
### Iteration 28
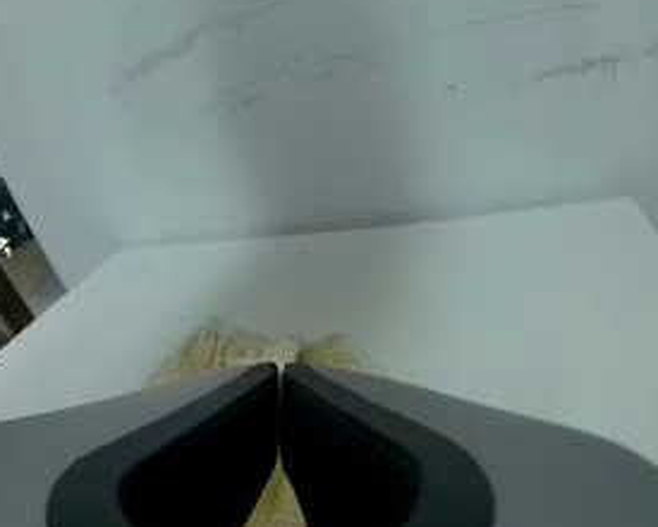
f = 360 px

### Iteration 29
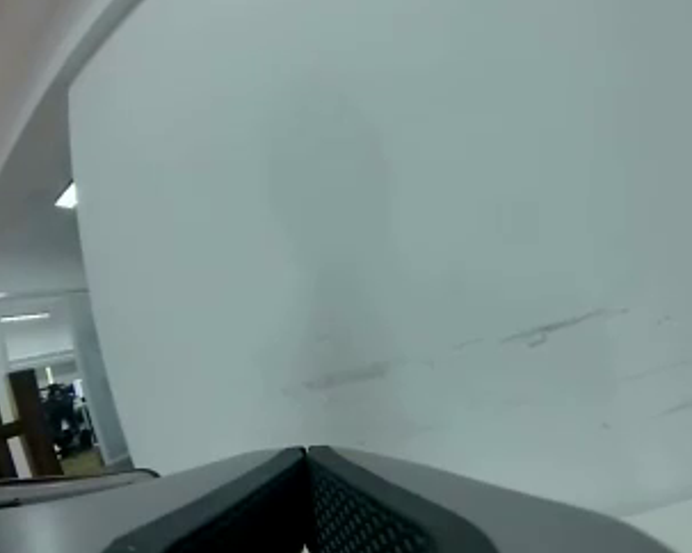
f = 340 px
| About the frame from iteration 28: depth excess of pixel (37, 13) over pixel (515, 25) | 5 in. |
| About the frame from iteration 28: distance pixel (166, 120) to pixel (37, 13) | 13 in. |
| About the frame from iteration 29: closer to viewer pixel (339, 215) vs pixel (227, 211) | Pixel (339, 215). |
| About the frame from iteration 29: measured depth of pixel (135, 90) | 29 in. |
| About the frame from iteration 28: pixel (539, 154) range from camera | 13 in. |
